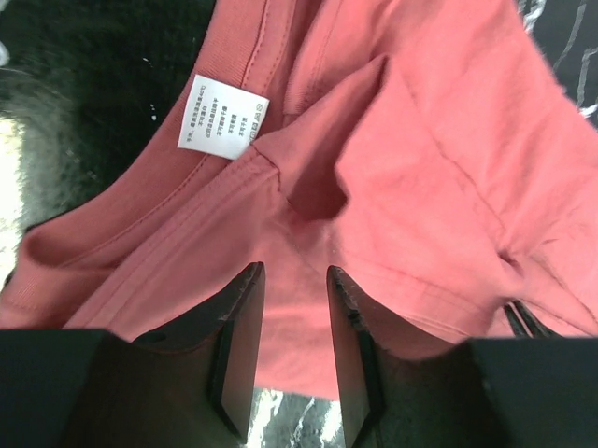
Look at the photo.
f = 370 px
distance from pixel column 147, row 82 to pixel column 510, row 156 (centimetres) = 19.6
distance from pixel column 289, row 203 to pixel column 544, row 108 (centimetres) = 15.5
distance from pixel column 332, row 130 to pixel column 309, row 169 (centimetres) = 1.8
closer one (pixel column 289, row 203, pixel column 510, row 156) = pixel column 289, row 203
